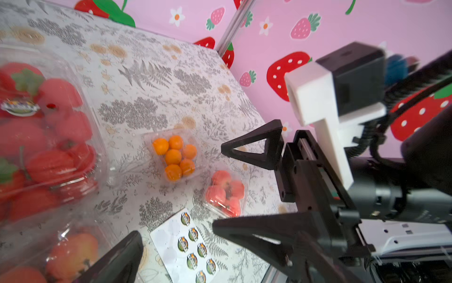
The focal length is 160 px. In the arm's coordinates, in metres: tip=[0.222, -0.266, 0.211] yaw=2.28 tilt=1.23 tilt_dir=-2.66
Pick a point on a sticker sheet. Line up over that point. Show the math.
Sticker sheet: at (182, 249)
Spot straight below the gripper: (145, 266)
Gap right in the image: about 0.052 m
Gap up in the image: about 0.024 m
Image right, in the arm's axes = (cos(yaw), sin(yaw)) = (cos(2.28), sin(2.28)) = (-0.651, 0.759)
Image up, in the arm's axes = (-sin(yaw), cos(yaw)) = (-0.759, -0.651)
Move = gap right * image right + gap up * image up = 0.052 * (-0.651, 0.759) + 0.024 * (-0.759, -0.651) = (-0.052, 0.024) m
Target = tip + move = (0.222, -0.266) + (-0.052, 0.024) = (0.170, -0.242) m
Length of the move = sqrt((-0.052)^2 + 0.024^2) = 0.057 m
Lined up already (within 0.02 m)? 0.057 >= 0.02, so no
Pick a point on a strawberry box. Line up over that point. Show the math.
Strawberry box: at (54, 161)
Spot straight below the gripper: (145, 266)
Gap right in the image: about -0.139 m
Gap up in the image: about 0.082 m
Image right, in the arm's axes = (cos(yaw), sin(yaw)) = (cos(2.28), sin(2.28)) = (-0.651, 0.759)
Image up, in the arm's axes = (-sin(yaw), cos(yaw)) = (-0.759, -0.651)
Move = gap right * image right + gap up * image up = -0.139 * (-0.651, 0.759) + 0.082 * (-0.759, -0.651) = (0.028, -0.159) m
Target = tip + move = (0.222, -0.266) + (0.028, -0.159) = (0.250, -0.425) m
Length of the move = sqrt(0.028^2 + (-0.159)^2) = 0.161 m
Lined up already (within 0.02 m)? 0.161 >= 0.02, so no
